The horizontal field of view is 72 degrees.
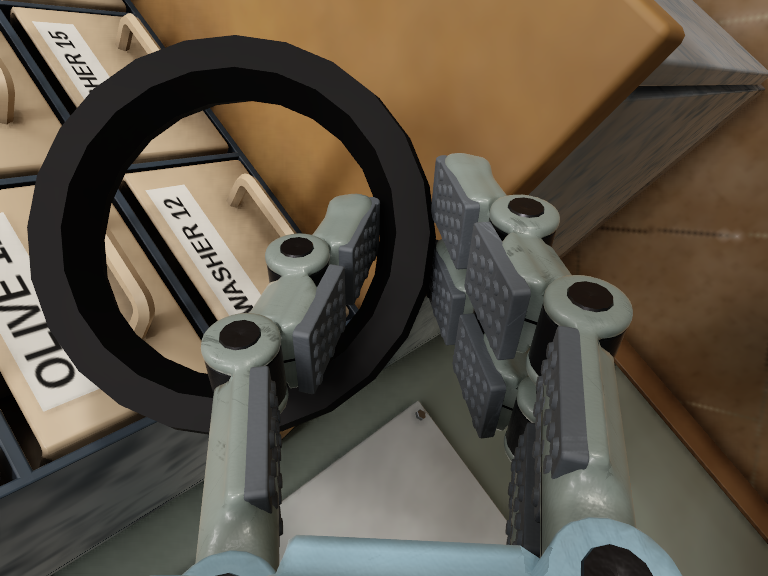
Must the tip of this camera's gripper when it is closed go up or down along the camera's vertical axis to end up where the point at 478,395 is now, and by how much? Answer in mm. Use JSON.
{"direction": "down", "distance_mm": 37}

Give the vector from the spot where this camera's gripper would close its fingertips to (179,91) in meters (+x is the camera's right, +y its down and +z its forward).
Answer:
(-0.062, -0.041, 0.001)

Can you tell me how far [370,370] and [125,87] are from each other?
9.9cm

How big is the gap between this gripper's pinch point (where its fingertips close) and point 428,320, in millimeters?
352

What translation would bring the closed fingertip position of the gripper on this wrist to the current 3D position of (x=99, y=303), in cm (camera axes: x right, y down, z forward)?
(-8.3, 1.7, 0.0)

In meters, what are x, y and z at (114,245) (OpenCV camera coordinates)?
(-0.109, -0.017, 0.216)

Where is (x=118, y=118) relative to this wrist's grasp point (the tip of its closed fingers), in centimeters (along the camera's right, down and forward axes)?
(-7.7, -3.3, -0.2)

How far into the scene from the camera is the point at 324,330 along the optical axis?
11.0 centimetres

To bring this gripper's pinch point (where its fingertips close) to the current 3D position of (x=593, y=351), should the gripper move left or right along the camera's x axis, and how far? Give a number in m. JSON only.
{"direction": "right", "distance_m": 0.027}

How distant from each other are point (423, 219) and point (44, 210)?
10.0 cm

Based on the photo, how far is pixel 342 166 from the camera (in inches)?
11.13

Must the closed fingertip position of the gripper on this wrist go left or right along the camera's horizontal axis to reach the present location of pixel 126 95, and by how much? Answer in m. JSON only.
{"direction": "left", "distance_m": 0.074}

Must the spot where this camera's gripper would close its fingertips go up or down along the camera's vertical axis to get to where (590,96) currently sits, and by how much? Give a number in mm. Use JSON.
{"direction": "up", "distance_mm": 57}

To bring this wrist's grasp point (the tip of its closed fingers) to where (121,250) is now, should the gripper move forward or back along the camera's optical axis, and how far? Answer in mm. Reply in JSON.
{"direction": "forward", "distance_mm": 72}

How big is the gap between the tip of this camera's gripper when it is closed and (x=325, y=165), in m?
0.16

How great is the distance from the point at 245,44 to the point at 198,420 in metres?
0.10

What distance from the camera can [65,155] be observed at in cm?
14.1

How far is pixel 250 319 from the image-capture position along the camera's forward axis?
0.343 feet

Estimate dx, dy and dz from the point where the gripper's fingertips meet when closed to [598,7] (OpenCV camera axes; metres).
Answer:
(0.069, -0.085, 0.041)

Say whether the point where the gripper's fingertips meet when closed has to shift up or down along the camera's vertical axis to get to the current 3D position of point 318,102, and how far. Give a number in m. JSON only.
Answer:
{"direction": "up", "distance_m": 0.038}
